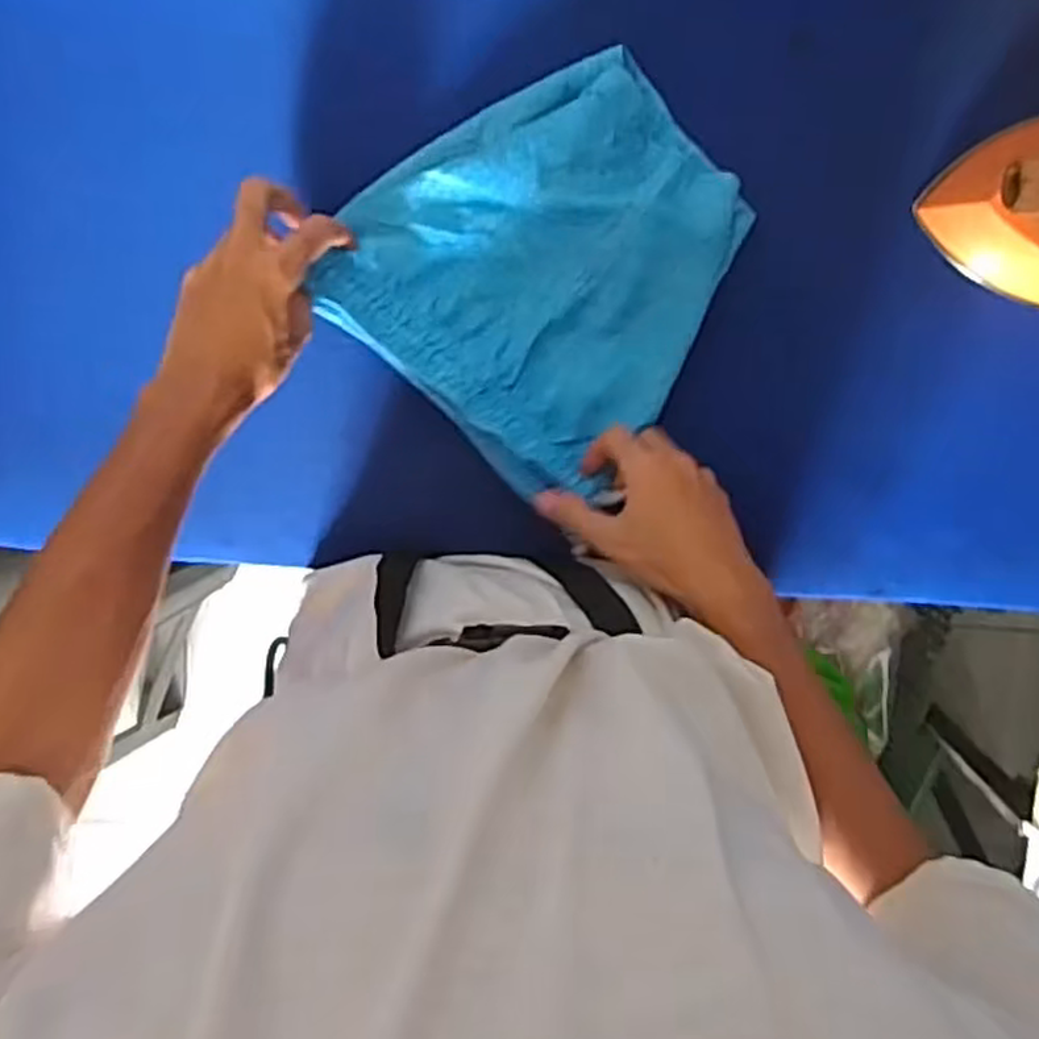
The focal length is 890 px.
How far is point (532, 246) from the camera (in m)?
0.554
